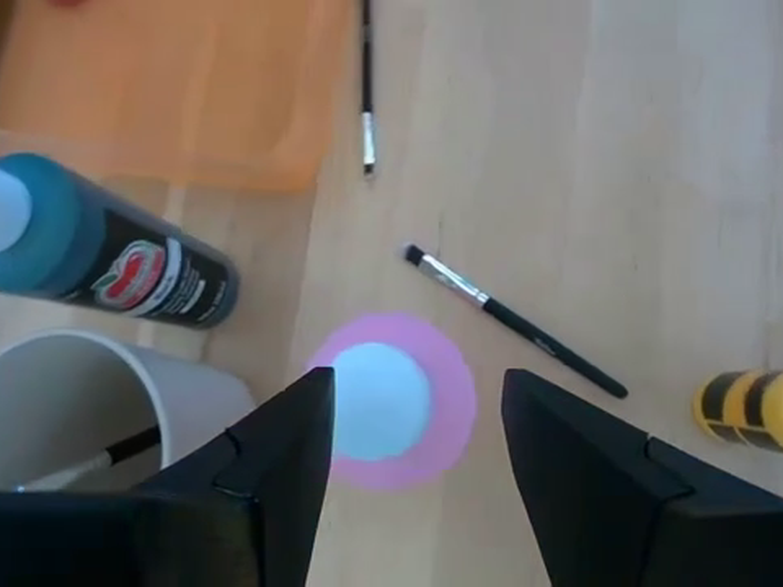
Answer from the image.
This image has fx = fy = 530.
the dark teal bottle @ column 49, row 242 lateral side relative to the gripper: Left
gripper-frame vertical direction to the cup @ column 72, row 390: Down
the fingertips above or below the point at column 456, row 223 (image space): Below
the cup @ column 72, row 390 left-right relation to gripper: Left
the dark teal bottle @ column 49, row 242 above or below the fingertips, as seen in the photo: Above
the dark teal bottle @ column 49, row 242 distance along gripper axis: 7cm
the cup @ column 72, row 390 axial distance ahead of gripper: 9cm
